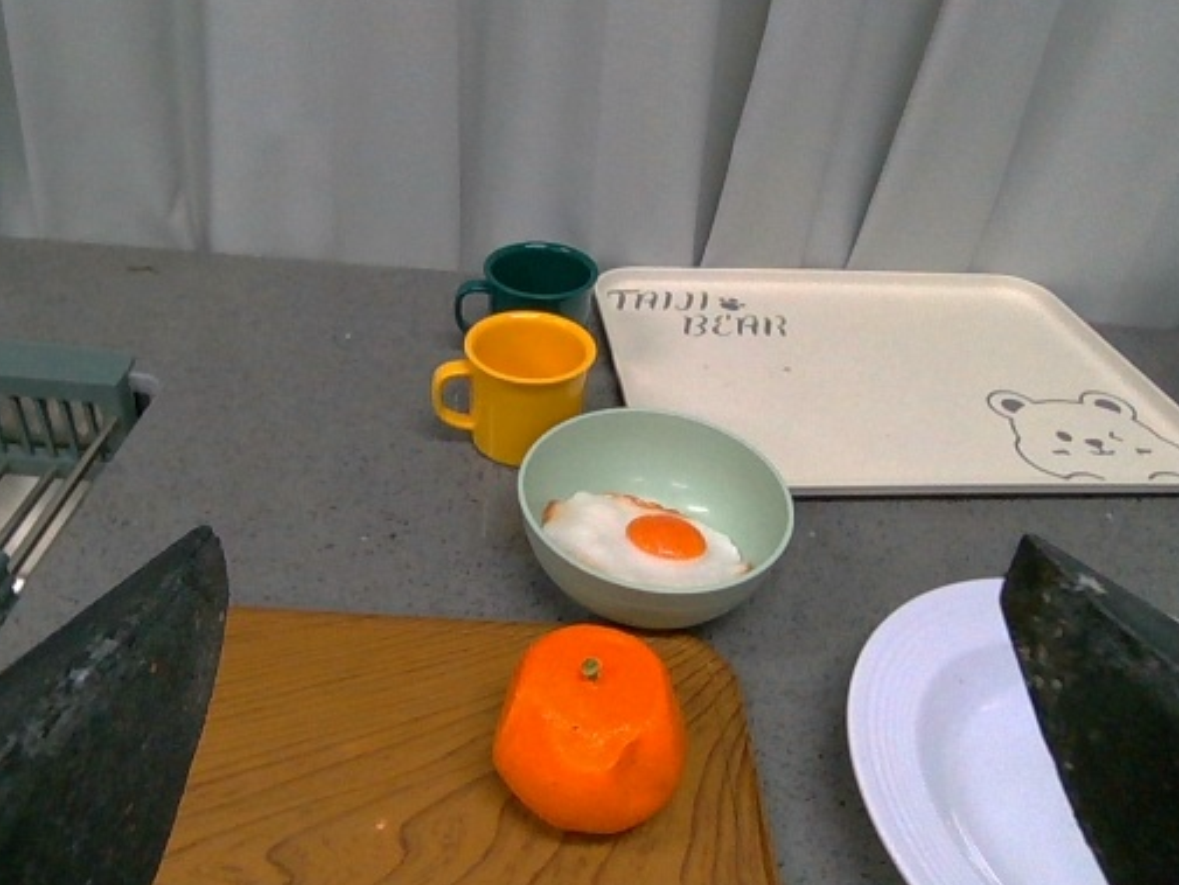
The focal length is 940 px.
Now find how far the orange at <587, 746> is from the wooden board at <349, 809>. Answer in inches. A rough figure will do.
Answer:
Around 4 in
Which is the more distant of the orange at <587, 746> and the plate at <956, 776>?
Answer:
The plate
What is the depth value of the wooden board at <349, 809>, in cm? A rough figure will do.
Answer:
Around 36 cm
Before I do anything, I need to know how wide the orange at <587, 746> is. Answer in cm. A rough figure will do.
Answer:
Around 7 cm
